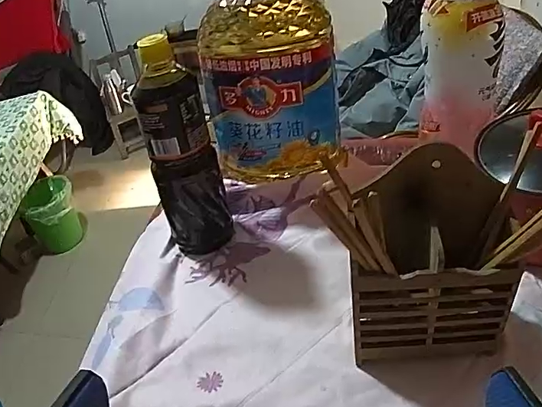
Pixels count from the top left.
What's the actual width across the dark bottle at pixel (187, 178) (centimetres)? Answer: 7.0 centimetres
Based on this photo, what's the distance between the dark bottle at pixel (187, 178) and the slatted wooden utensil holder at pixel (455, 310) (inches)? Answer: 12.5 inches
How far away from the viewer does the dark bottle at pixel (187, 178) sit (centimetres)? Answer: 51.5 centimetres
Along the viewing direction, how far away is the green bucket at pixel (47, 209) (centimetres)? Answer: 163.8 centimetres
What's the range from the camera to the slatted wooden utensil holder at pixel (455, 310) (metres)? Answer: 0.386 metres
